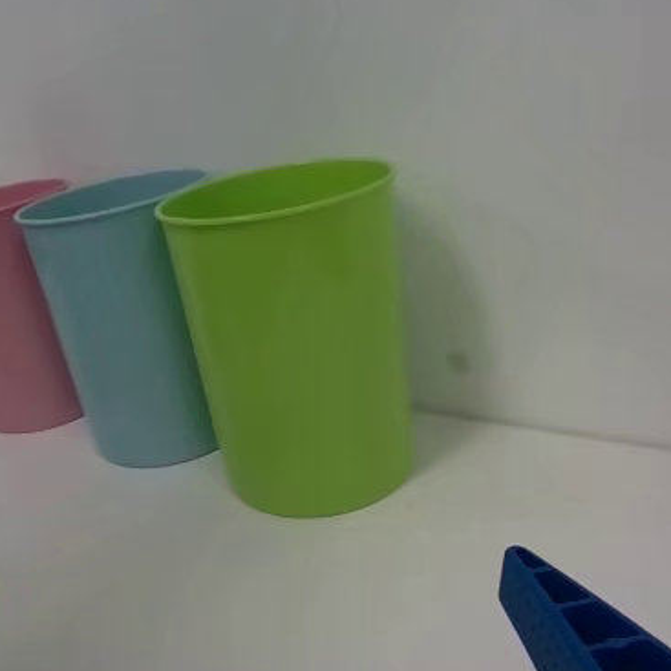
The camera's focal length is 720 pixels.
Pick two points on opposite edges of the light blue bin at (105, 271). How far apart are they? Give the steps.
Actual size ≈ 25.9 cm
Edge pixels: (109, 182), (120, 464)
Size in the image = √((120 - 109)² + (464 - 182)²) = 282 px
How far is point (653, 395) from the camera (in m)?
0.498
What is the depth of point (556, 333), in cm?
52.3
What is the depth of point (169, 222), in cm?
45.9
